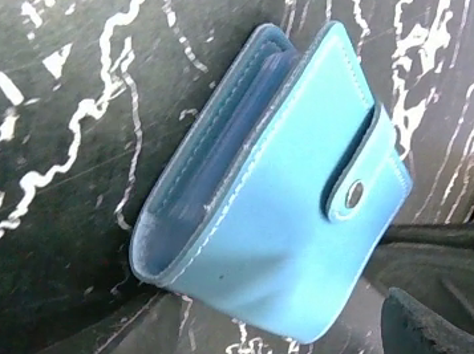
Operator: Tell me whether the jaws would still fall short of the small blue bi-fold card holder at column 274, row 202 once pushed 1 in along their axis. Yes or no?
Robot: No.
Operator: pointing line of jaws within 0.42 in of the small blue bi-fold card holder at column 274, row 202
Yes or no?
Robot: No.
